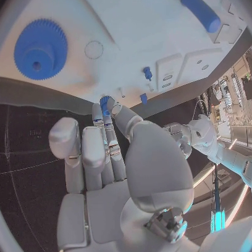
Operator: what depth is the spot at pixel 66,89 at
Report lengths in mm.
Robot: 123 mm.
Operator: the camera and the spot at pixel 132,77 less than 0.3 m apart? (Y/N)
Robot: Y
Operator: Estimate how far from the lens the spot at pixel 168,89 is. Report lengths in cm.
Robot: 26.1 cm, roughly.
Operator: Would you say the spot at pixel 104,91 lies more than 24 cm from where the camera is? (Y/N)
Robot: N
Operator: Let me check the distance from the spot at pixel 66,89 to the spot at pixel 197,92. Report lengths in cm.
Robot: About 60.8 cm apart.
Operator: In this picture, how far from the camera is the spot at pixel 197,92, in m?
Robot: The spot at pixel 197,92 sits about 0.379 m away.
